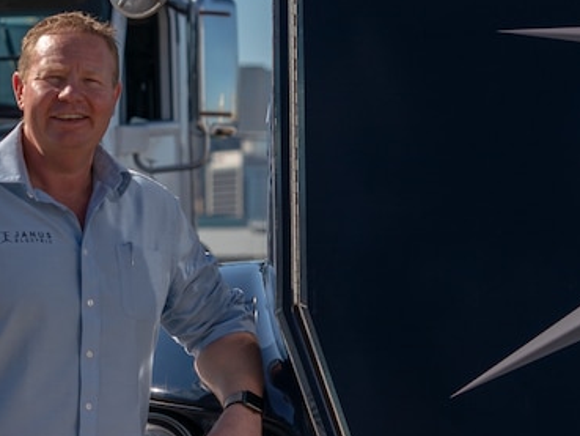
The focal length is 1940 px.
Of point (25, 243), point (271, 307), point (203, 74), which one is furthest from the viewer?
point (203, 74)

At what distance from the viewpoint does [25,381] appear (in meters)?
3.68

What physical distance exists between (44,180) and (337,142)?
0.58m

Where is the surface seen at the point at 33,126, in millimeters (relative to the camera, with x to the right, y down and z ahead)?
(-506, -180, 3827)

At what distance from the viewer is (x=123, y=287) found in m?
3.82

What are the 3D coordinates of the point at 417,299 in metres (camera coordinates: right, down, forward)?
(0.25, 0.16, 3.80)

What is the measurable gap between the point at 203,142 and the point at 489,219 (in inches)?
221

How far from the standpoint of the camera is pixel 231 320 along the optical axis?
13.4 feet

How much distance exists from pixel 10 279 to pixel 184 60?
5.76 metres

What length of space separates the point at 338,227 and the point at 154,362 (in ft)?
2.44

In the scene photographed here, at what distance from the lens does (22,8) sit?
8.72 m

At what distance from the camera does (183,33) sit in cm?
943

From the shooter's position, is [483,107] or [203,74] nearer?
[483,107]

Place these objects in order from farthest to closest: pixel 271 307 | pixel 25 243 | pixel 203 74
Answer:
pixel 203 74
pixel 271 307
pixel 25 243

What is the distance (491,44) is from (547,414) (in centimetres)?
73

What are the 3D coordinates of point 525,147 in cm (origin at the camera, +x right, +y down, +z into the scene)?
(46, -14, 378)

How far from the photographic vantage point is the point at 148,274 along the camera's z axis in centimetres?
391

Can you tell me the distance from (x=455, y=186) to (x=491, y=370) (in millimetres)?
364

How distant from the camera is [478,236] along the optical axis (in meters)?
3.79

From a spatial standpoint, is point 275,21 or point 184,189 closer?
point 275,21

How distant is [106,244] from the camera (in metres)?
3.83

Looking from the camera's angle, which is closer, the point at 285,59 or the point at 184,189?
the point at 285,59

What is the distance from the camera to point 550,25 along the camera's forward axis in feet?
12.4
